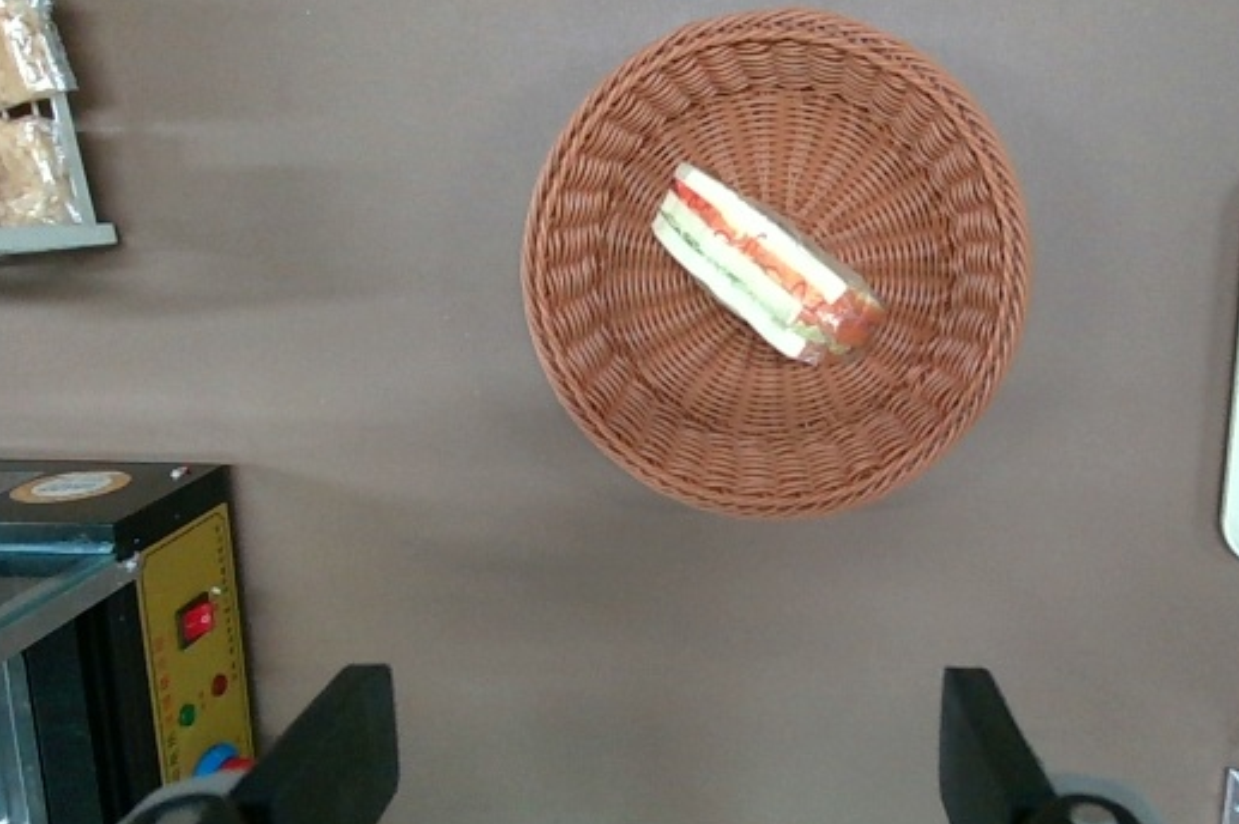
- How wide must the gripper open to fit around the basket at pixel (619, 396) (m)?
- about 0.290 metres
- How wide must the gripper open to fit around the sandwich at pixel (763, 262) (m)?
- about 0.053 metres
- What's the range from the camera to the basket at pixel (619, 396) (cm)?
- about 57.8 centimetres
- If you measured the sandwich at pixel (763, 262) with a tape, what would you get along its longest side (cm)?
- about 14.2 centimetres
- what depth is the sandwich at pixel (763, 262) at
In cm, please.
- about 49.0 centimetres
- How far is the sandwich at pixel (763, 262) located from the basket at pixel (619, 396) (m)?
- about 0.144 metres
